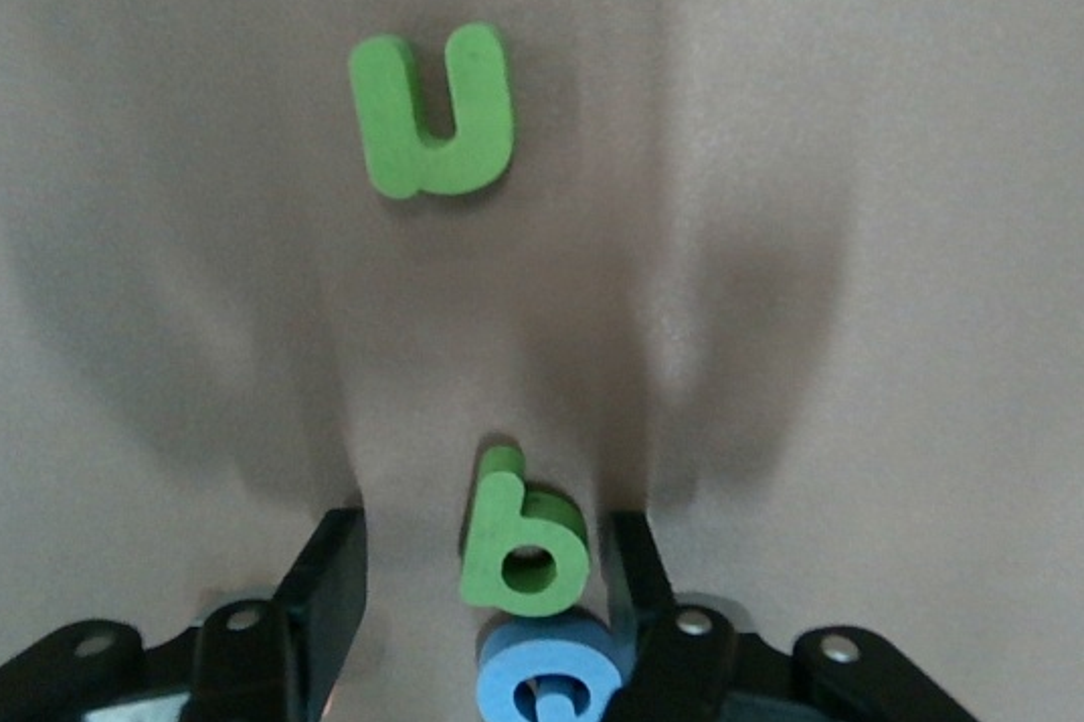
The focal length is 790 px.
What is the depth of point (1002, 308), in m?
0.130
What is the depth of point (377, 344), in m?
0.139
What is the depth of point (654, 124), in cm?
12.2
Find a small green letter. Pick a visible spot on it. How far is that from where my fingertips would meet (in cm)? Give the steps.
Where the fingertips would meet: pixel (483, 582), depth ~ 16.4 cm
Small green letter: pixel (528, 545), depth ~ 14.2 cm
Forward = object depth - fingertip depth = 14.2 - 16.4 = -2.2 cm
Right of the fingertips ~ 1.0 cm
Down from the fingertips ~ -1.5 cm
Straight-line distance = sqrt(forward**2 + right**2 + down**2) = sqrt((-2.2)**2 + 1.0**2 + (-1.5)**2) = 2.8 cm
